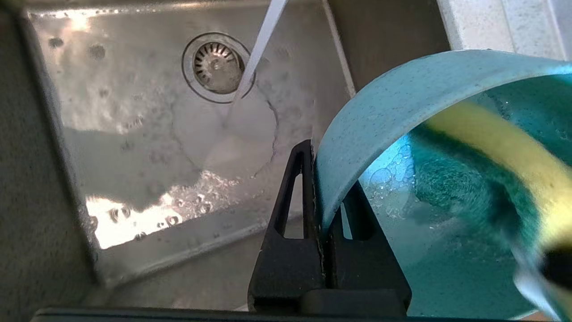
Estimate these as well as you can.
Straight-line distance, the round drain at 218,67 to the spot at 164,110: 115mm.
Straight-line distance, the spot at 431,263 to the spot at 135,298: 330mm.
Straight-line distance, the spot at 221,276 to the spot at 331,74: 412mm.
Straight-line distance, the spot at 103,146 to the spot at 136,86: 100mm.
